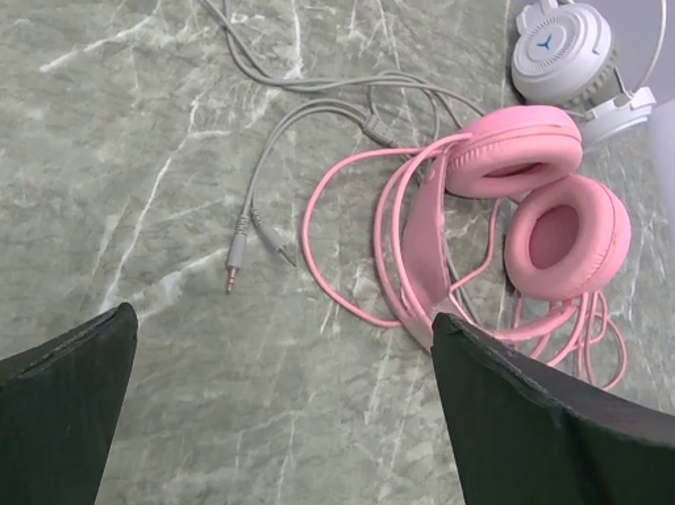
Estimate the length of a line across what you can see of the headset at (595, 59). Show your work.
Real span ≈ 13.3 cm
Endpoints: (583, 4), (613, 135)
Span in pixels = √((613 − 583)² + (135 − 4)²) = 134 px
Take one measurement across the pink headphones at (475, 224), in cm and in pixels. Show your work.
Real span ≈ 23.8 cm
Endpoints: (316, 189), (625, 257)
Span in pixels = √((625 − 316)² + (257 − 189)²) = 316 px
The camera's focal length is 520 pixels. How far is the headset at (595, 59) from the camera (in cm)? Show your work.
Distance = focal length × real span ÷ span in pixels = 520 × 13.3 ÷ 134 = 51.6 cm
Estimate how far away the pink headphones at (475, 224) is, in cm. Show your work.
Distance = focal length × real span ÷ span in pixels = 520 × 23.8 ÷ 316 = 39.2 cm
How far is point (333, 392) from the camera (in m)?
0.317
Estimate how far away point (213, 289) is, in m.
0.290
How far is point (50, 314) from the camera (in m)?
0.238
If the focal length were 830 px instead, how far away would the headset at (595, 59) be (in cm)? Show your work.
Distance = focal length × real span ÷ span in pixels = 830 × 13.3 ÷ 134 = 82.4 cm
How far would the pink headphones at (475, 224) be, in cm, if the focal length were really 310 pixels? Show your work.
Distance = focal length × real span ÷ span in pixels = 310 × 23.8 ÷ 316 = 23.3 cm
